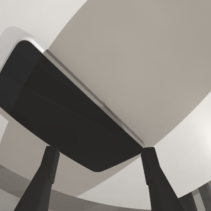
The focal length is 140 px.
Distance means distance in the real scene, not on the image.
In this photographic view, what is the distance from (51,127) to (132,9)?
0.106 m

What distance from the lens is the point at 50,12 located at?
6.9 centimetres

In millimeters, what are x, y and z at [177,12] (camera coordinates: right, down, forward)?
(48, -61, 69)

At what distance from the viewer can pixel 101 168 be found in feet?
0.477

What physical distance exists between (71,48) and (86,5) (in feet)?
0.096

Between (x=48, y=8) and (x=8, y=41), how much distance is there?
39mm

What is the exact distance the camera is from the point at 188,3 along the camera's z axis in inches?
2.54

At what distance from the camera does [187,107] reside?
111mm

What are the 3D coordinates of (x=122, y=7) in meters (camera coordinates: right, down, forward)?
(0.011, -0.059, 0.070)

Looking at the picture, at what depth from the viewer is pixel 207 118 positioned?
0.120 metres

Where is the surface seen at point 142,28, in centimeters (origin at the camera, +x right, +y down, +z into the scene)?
(2.4, -4.9, 7.7)

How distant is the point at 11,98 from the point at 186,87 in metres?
0.141

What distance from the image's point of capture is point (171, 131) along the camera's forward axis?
0.127 m

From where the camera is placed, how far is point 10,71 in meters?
0.081

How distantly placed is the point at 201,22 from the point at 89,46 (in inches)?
3.27

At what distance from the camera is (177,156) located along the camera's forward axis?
152 mm

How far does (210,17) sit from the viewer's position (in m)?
0.067
